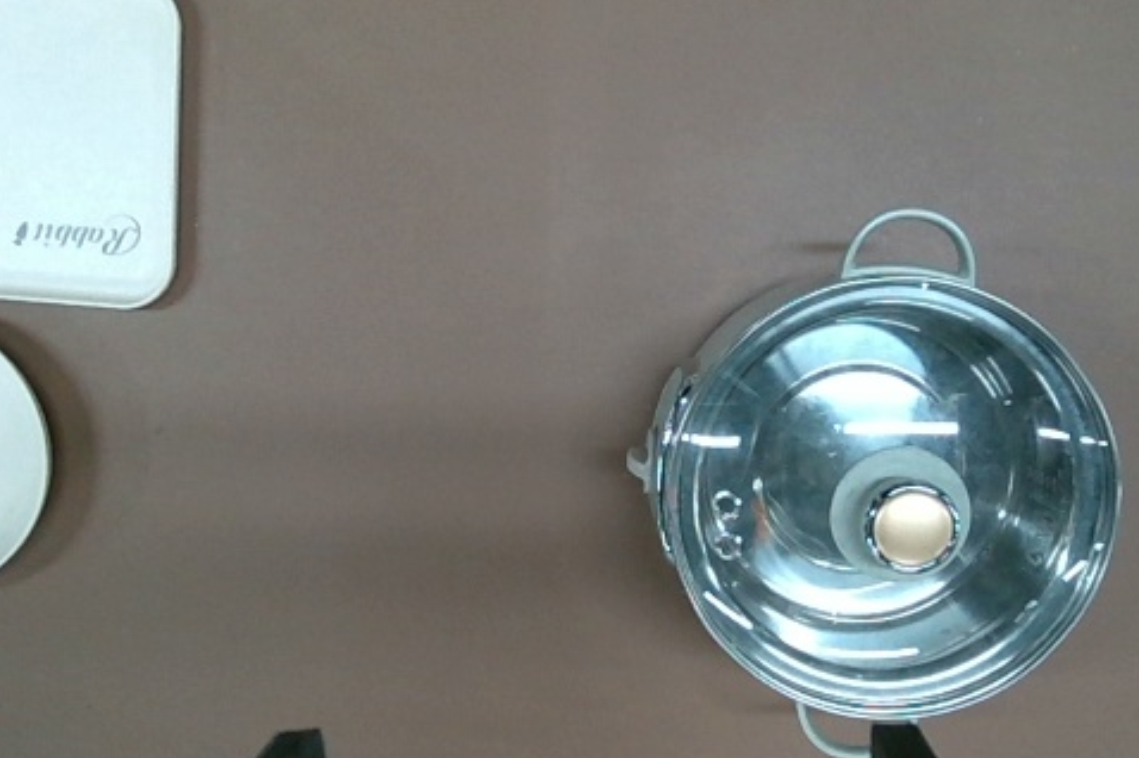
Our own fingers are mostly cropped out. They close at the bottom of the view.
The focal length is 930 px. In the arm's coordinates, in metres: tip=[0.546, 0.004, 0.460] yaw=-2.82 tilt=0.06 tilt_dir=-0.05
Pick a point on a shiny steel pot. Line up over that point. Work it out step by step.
Shiny steel pot: pixel (875, 468)
Spot straight below the gripper: (670, 456)
Offset right in the image: about 0.103 m
Offset up in the image: about -0.001 m
Image right, in the arm's axes = (cos(yaw), sin(yaw)) = (cos(-2.82), sin(-2.82)) = (-0.949, -0.316)
Image up, in the arm's axes = (-sin(yaw), cos(yaw)) = (0.316, -0.949)
Move = offset right * image right + offset up * image up = 0.103 * (-0.949, -0.316) + (-0.001) * (0.316, -0.949) = (-0.098, -0.032) m
Target = tip + move = (0.546, 0.004) + (-0.098, -0.032) = (0.448, -0.028) m
Length of the move = sqrt((-0.098)^2 + (-0.032)^2) = 0.103 m
Lined up before the move (within 0.02 m)? 0.103 >= 0.02, so no
